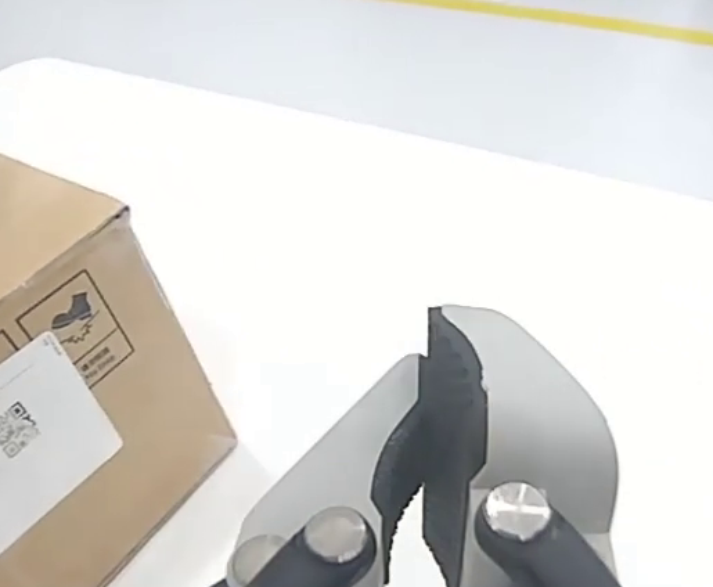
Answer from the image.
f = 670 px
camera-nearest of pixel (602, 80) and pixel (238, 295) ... pixel (238, 295)
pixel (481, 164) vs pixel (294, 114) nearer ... pixel (481, 164)
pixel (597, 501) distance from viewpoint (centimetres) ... 9.1
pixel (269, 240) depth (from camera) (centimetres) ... 52.9
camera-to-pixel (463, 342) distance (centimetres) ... 11.2
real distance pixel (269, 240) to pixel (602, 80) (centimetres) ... 167.4
